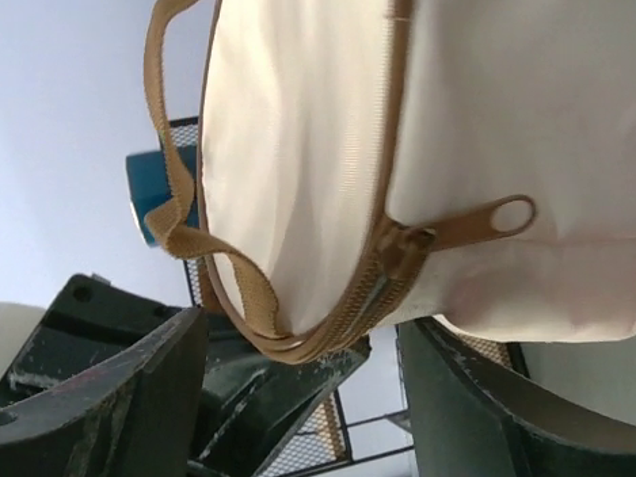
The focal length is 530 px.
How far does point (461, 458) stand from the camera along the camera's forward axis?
8.5 cm

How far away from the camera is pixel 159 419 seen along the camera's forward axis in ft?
0.317

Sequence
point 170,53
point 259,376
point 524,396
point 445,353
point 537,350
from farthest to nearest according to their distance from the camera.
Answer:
1. point 170,53
2. point 537,350
3. point 259,376
4. point 445,353
5. point 524,396

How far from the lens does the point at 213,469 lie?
20.2cm

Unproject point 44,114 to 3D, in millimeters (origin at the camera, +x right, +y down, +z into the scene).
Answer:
(-332, -151, 641)

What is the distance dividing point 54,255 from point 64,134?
0.161 m

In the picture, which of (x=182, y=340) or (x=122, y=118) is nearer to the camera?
(x=182, y=340)

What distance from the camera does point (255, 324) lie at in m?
0.150

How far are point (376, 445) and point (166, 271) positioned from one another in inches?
17.89

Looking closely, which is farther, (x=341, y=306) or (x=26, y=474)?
(x=341, y=306)

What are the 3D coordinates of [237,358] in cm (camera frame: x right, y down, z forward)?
(-2.8, 4.2, 18.7)

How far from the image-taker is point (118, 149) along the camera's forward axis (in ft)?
2.200

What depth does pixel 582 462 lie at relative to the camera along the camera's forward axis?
4.7 cm

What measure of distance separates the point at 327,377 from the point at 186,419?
0.079m

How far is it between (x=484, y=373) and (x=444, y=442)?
15 mm

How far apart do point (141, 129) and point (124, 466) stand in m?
0.642

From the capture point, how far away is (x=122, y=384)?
0.087 metres

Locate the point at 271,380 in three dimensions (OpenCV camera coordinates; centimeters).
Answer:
(-1.7, 5.2, 19.3)

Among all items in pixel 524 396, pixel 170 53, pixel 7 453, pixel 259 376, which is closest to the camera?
pixel 7 453

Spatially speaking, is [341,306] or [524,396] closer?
[524,396]

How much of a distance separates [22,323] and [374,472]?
0.803m

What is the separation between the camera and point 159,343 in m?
0.109

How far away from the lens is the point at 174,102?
664 mm
